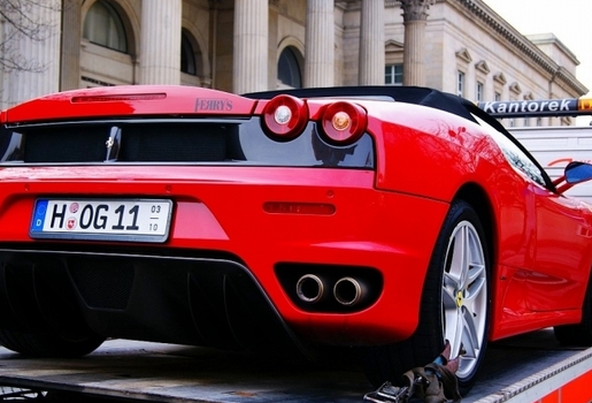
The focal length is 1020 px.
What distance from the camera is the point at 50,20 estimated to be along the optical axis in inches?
893

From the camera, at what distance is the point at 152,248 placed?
326 centimetres

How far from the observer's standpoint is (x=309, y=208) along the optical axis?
122 inches

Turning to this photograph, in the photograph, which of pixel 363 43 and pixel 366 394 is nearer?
pixel 366 394

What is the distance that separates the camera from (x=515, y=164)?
4366 mm

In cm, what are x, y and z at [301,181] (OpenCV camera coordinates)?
(2, -6, 310)

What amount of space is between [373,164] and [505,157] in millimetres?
1180

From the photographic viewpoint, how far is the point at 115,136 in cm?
341

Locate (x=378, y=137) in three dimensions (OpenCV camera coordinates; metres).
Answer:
(0.26, -0.20, 3.16)

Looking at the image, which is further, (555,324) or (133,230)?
(555,324)

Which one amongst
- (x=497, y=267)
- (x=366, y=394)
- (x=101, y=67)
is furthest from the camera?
(x=101, y=67)

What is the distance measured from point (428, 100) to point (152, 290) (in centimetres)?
144

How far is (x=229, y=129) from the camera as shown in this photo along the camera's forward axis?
3.28 meters

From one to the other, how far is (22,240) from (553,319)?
2.50 metres

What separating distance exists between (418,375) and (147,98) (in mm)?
1294

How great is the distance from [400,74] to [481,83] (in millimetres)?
9445

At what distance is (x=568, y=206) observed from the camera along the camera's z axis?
197 inches

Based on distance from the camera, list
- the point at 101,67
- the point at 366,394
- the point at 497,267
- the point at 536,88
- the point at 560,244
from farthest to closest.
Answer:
1. the point at 536,88
2. the point at 101,67
3. the point at 560,244
4. the point at 497,267
5. the point at 366,394

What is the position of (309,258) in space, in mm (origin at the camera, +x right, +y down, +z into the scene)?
(42, 172, 3097)

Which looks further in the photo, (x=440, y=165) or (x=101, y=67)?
(x=101, y=67)

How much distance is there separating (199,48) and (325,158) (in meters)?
37.6

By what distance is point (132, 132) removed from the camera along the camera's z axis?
3.40 m

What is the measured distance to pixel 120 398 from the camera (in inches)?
119
